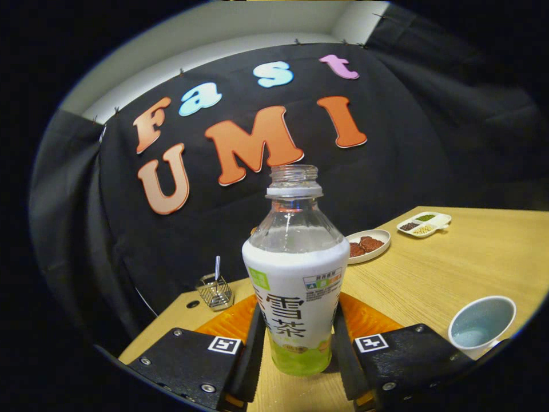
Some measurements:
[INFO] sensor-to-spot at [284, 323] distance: 9.1 centimeters.
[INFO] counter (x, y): [442, 268]
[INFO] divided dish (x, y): [424, 223]
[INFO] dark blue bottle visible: No.
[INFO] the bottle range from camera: 7.7 centimeters.
